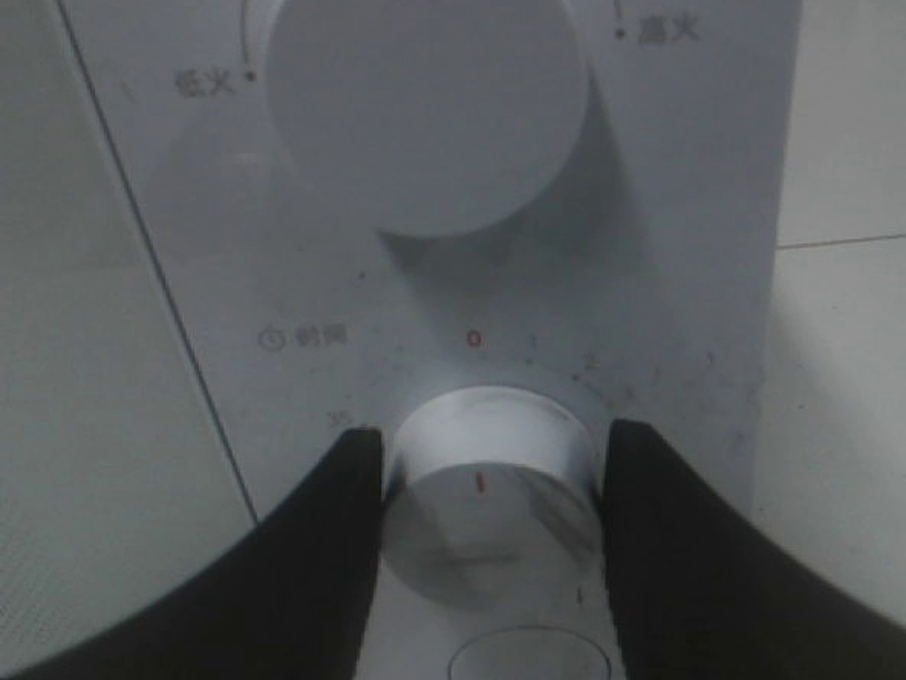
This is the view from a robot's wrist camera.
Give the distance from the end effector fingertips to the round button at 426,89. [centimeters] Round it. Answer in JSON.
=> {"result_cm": 6}
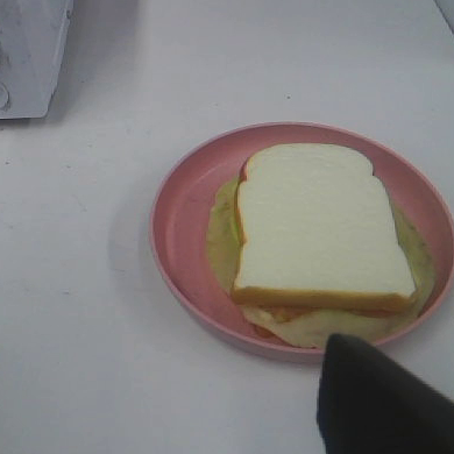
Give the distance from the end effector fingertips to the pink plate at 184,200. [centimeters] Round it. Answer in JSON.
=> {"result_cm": 35}
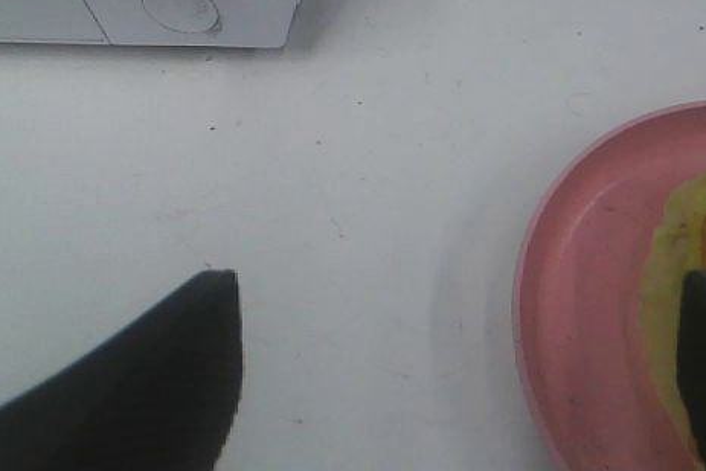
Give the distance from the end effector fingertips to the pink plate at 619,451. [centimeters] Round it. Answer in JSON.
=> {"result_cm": 21}
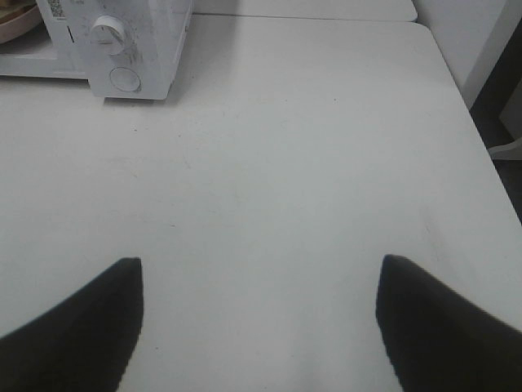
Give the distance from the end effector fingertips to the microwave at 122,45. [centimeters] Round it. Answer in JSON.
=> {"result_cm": 40}
